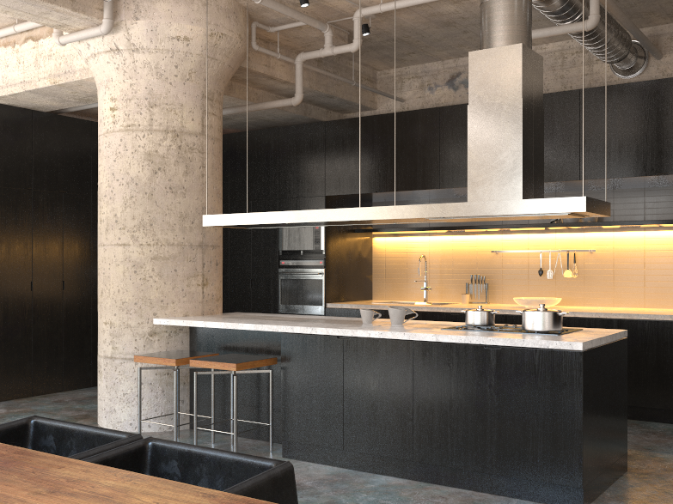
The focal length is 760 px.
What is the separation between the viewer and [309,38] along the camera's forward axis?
768 cm

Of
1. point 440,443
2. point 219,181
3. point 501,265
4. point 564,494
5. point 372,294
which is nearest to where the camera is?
point 564,494

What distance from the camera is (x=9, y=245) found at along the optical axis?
7901 mm

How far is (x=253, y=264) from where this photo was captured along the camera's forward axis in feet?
30.4

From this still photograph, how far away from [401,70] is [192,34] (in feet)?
11.8

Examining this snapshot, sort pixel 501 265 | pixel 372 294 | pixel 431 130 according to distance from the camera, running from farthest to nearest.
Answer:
pixel 372 294 → pixel 501 265 → pixel 431 130

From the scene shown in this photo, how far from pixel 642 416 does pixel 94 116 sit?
271 inches

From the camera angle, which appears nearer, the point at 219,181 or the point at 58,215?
the point at 219,181

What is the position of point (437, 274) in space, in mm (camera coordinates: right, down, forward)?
(1198, 264, 8955)

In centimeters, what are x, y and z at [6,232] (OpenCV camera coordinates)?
(-335, -20, 788)

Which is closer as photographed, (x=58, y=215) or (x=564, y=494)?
(x=564, y=494)

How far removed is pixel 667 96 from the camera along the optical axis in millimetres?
6574

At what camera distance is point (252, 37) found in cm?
699

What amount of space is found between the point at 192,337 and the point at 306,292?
2519 mm

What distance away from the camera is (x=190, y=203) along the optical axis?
650cm

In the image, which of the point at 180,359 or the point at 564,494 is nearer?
the point at 564,494

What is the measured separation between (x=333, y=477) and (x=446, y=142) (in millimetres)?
4032

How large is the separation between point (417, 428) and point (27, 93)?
502cm

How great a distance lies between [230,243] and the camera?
948 cm

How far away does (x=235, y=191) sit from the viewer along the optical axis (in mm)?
9438

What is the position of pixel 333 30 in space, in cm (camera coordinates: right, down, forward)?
(-2, -221, 764)

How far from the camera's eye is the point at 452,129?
776cm

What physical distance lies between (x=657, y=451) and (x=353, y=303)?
12.7ft
